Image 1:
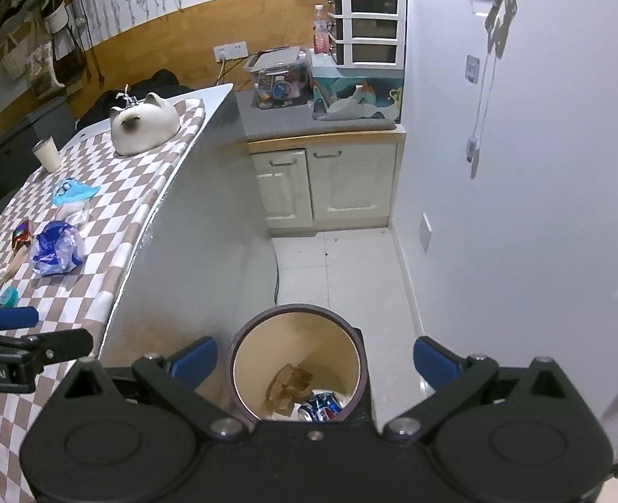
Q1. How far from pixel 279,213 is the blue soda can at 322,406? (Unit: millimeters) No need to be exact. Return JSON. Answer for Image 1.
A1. {"answer_mm": 856}

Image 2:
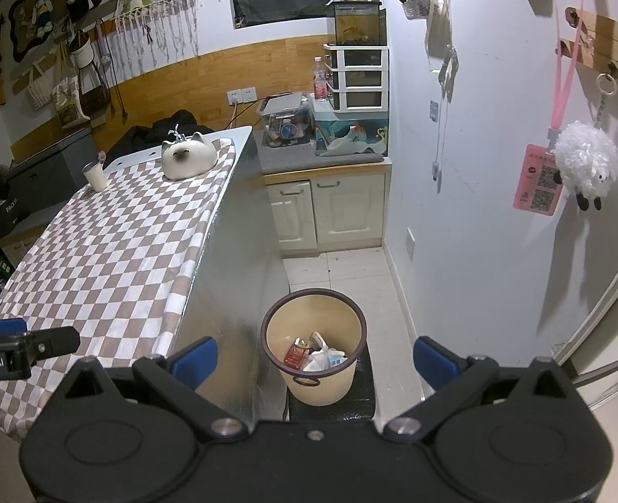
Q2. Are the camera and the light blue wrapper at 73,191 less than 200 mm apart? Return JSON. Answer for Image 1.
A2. {"answer": false}

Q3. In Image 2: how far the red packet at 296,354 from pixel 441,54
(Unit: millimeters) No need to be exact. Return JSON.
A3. {"answer_mm": 884}

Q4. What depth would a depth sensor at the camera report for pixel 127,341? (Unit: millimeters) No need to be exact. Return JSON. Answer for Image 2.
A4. {"answer_mm": 406}

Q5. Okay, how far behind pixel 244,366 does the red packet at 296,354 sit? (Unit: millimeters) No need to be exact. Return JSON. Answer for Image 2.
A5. {"answer_mm": 163}

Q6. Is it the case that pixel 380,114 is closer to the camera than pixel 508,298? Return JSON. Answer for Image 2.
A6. {"answer": false}

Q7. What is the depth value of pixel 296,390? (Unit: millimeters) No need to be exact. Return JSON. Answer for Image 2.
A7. {"answer_mm": 730}

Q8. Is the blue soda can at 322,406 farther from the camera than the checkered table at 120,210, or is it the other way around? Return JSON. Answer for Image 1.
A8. {"answer": "blue soda can"}

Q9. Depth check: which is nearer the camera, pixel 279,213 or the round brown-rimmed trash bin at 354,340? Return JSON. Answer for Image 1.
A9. {"answer": "round brown-rimmed trash bin at 354,340"}

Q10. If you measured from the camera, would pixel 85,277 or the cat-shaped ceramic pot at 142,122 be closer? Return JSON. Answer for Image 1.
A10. {"answer": "pixel 85,277"}

